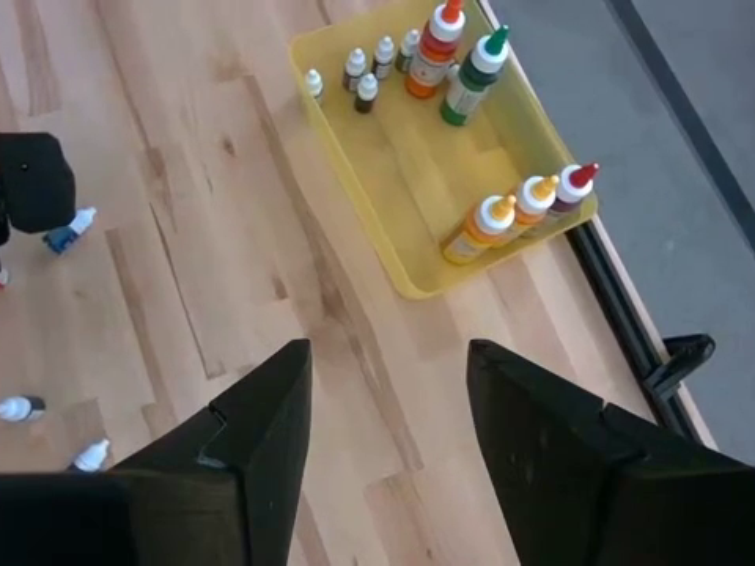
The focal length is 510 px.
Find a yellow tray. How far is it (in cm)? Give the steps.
Position in the image: (419, 165)
Opposite edges: (339, 179), (525, 84)
Span in pixels = √((525 − 339)² + (179 − 84)²) = 209 px
Physical span ≈ 20.6 cm
Distance = focal length × physical span ÷ span in pixels = 510 × 20.6 ÷ 209 = 50.3 cm
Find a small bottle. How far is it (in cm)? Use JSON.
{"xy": [488, 220], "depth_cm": 38.6}
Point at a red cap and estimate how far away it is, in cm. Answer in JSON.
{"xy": [582, 175], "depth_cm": 39.7}
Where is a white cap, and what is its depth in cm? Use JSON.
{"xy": [370, 84], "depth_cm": 46.9}
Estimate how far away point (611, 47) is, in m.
1.653
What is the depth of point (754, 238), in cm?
153.7
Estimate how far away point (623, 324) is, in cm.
46.7
